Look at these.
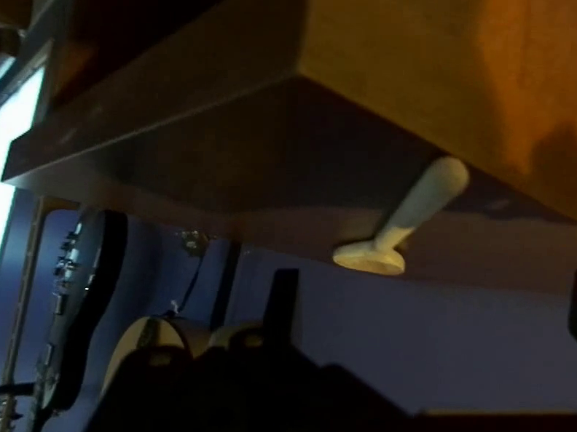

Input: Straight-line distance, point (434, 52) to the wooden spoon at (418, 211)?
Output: 6.4 cm
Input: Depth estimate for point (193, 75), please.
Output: 16.5 cm
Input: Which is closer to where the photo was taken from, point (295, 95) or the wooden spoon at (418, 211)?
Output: Point (295, 95)
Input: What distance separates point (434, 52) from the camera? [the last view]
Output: 14.7 cm
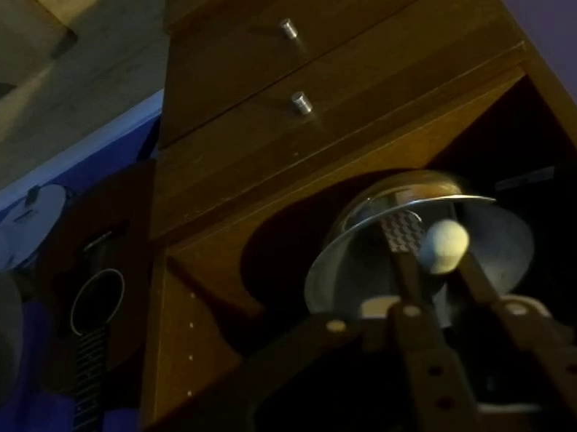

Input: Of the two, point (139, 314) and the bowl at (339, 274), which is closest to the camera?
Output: The bowl at (339, 274)
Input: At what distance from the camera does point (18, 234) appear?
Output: 134.9 cm
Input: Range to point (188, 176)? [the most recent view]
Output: 51.8 cm
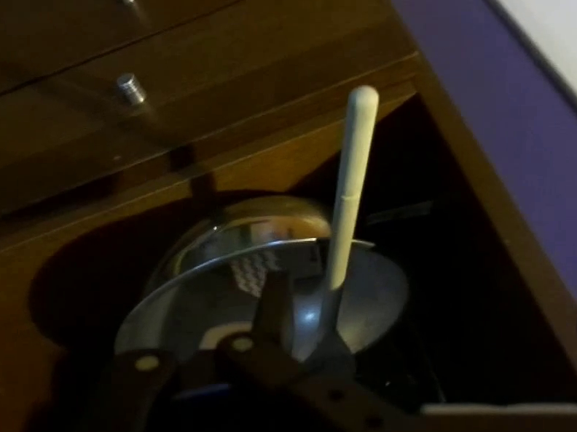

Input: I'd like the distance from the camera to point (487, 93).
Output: 81.7 cm
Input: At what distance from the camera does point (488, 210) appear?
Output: 26.1 cm
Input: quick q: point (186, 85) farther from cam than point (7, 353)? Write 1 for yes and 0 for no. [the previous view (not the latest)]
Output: 0
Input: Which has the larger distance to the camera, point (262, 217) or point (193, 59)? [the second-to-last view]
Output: Point (193, 59)
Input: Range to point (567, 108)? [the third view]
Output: 76.6 cm
